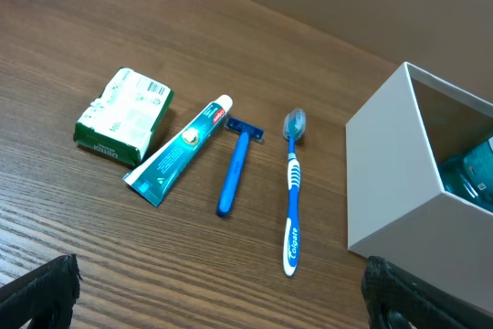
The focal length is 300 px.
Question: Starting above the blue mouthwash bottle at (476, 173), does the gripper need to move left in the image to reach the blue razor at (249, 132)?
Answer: Yes.

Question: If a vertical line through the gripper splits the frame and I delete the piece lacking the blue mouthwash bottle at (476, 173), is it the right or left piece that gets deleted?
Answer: Left.

